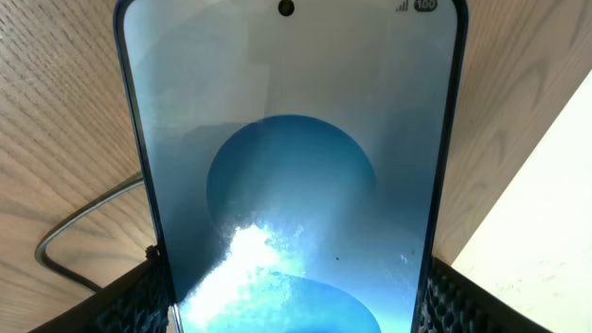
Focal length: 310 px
Which one is more in the foreground, the spot at pixel [264, 314] or the spot at pixel [539, 184]?
Answer: The spot at pixel [264, 314].
Give an estimate of the distance between the spot at pixel [517, 99] and the spot at pixel [264, 314].
Answer: 14.7 inches.
Tell me which of the spot at pixel [337, 20] and the spot at pixel [181, 265] is more distant from the lens.
Answer: The spot at pixel [181, 265].
More than 9.5 inches between the camera and the spot at pixel [577, 278]? Yes or no?
Answer: Yes.
Who's closer to the camera, the spot at pixel [382, 43] or the spot at pixel [517, 99]?
Answer: The spot at pixel [382, 43].
How far is the spot at pixel [181, 265] from the spot at pixel [539, 184]?
Answer: 23.6 inches.
Estimate, in the real 3D scene, the distance from the spot at pixel [382, 43] to the spot at pixel [577, 278].
Answer: 26.3 inches.
